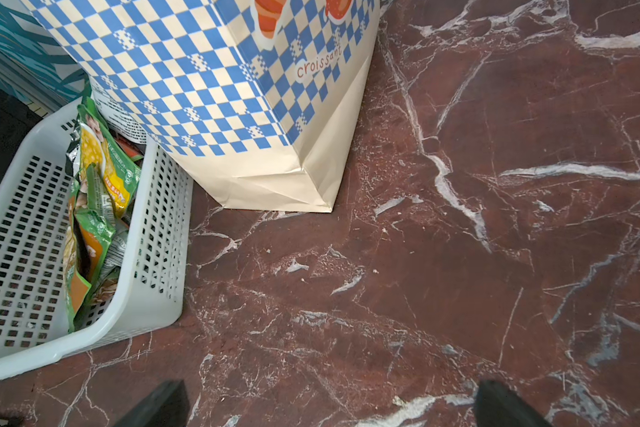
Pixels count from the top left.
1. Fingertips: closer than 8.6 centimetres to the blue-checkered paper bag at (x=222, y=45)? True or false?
False
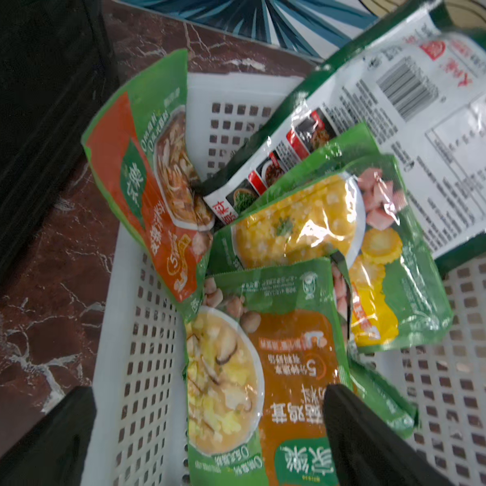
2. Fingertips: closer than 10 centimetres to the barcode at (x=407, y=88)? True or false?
False
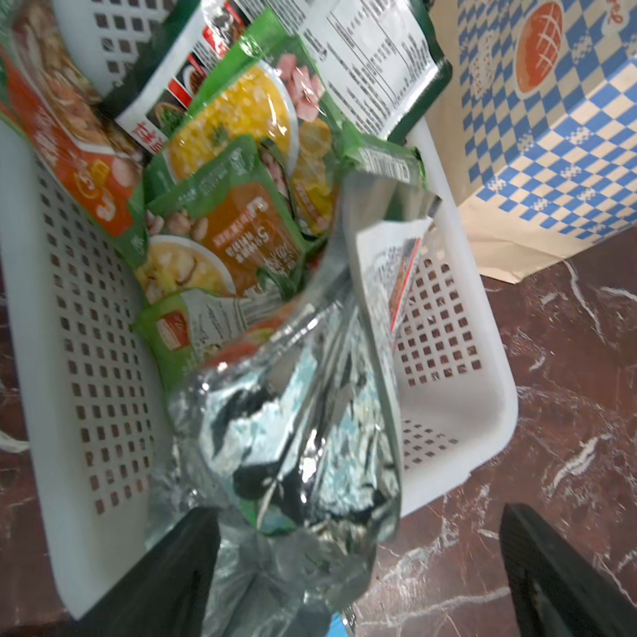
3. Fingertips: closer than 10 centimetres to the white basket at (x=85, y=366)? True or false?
False
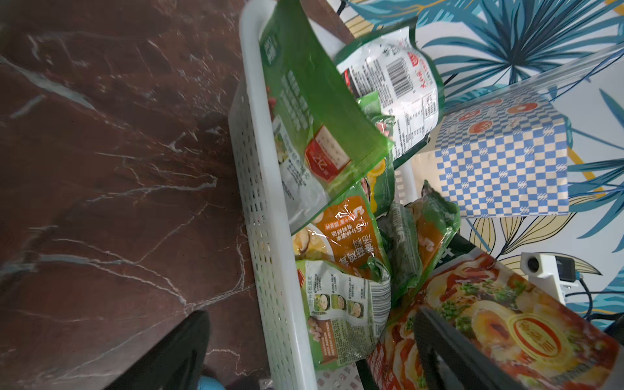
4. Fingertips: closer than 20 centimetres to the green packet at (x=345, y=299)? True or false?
True
